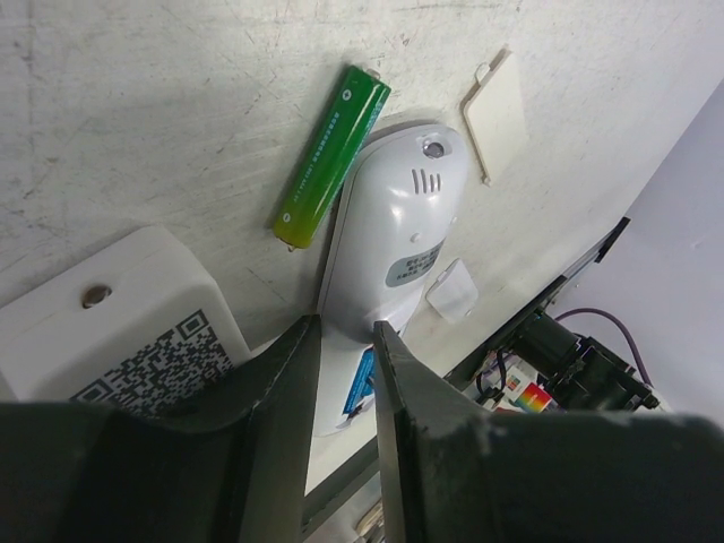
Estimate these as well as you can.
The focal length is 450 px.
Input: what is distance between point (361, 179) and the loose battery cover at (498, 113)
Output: 7.2 centimetres
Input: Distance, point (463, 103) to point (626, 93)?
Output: 18.8 centimetres
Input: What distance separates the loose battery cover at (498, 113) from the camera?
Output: 15.5 centimetres
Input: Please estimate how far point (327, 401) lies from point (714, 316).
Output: 73.2 centimetres
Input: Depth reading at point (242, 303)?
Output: 12.4 centimetres
